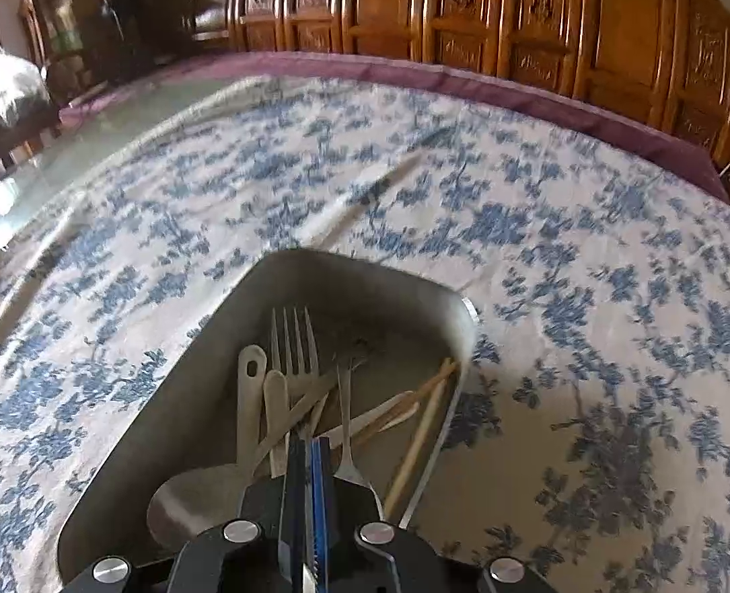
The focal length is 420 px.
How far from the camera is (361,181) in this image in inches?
14.87

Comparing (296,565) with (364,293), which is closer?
(296,565)

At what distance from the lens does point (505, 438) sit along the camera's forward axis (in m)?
0.205

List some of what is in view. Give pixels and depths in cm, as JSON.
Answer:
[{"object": "metal tray", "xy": [149, 420], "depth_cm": 16.0}, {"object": "metal fork", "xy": [297, 382], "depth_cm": 22.3}, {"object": "thin metal handle", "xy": [346, 407], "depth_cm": 21.4}]

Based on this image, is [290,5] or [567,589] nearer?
[567,589]

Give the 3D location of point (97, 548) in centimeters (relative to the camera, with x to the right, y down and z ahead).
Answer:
(-11.5, 10.9, 12.8)

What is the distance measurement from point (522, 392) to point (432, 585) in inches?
7.19

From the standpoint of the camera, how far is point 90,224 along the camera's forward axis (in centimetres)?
35.9

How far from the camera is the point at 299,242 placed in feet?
1.028

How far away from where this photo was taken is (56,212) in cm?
38.5

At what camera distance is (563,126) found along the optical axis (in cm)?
77.3

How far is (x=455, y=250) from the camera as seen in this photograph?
0.308m

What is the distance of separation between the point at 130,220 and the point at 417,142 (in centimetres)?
30.8

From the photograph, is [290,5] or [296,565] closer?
[296,565]

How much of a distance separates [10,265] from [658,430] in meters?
0.587

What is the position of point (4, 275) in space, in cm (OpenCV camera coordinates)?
(-37.3, -3.6, 31.3)

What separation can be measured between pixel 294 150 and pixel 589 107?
2.891 feet

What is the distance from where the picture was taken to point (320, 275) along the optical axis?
232 millimetres
